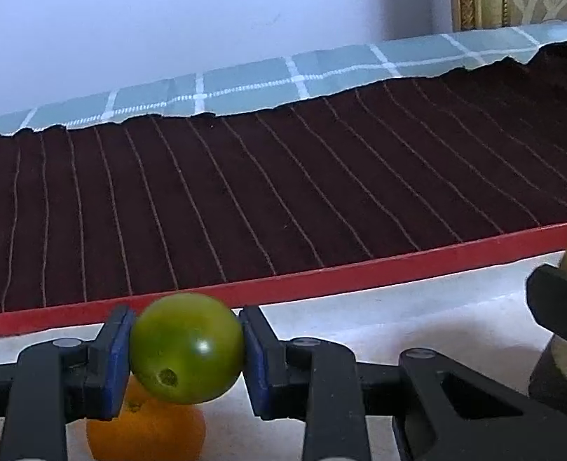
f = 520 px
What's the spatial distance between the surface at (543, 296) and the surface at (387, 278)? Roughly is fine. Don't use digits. Eight centimetres
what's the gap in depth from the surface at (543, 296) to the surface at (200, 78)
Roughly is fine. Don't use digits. Thirty-six centimetres
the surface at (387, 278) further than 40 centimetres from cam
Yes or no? No
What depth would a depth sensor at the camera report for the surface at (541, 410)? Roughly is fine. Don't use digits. Eight centimetres
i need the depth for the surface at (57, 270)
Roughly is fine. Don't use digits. Twenty-eight centimetres
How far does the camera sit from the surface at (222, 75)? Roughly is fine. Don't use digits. Forty-nine centimetres
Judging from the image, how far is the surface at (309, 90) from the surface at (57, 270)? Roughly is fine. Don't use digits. Twenty-six centimetres
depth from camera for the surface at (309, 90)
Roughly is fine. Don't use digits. Forty-four centimetres
